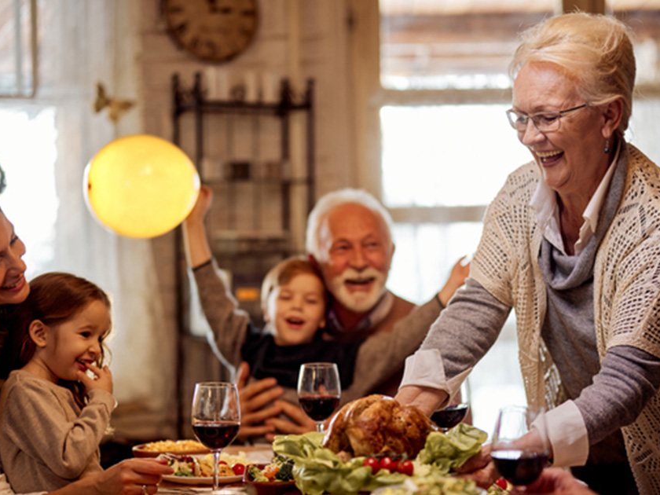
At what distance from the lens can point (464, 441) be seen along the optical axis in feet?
4.48

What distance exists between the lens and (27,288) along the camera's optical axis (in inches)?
72.4

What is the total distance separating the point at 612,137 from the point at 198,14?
3.09 metres

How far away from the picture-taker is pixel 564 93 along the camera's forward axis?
1700 millimetres

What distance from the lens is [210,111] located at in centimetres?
435

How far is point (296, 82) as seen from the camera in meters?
4.52

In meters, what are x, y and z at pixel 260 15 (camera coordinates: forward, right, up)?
(4.55, -0.36, 1.21)

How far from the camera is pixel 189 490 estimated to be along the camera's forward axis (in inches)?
65.1

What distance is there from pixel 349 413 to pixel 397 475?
161 mm

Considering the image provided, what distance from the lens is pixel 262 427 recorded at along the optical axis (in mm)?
2636

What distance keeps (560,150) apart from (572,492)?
73 centimetres

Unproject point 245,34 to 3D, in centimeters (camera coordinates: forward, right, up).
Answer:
(449, -43, 109)

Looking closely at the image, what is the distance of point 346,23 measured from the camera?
4617mm

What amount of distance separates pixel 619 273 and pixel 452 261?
2.92 m

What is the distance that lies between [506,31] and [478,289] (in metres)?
3.28

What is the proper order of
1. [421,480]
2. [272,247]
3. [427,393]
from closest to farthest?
[421,480] → [427,393] → [272,247]

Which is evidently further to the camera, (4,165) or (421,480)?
(4,165)

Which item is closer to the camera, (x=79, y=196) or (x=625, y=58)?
(x=625, y=58)

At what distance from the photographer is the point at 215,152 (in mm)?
4503

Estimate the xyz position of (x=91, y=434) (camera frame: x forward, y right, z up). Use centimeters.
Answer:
(172, -46, -37)

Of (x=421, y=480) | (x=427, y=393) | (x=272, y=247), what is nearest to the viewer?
(x=421, y=480)

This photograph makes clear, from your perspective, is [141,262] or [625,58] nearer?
[625,58]

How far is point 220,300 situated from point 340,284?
41 centimetres
